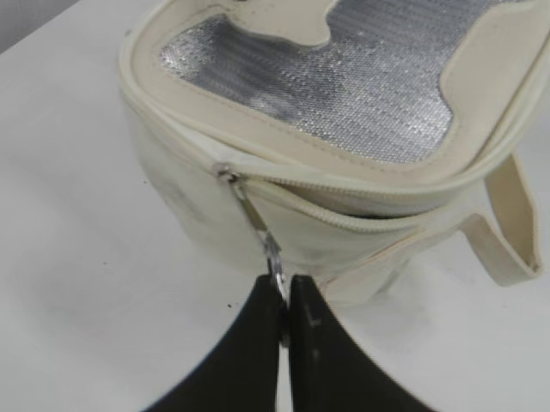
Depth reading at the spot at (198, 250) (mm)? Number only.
278
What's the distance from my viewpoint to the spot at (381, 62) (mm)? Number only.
160
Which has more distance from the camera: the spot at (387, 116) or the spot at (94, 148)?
spot at (94, 148)
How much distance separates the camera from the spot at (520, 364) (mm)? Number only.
224
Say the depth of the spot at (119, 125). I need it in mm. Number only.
345
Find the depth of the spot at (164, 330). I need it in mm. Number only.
252
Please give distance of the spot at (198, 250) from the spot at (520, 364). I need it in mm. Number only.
194
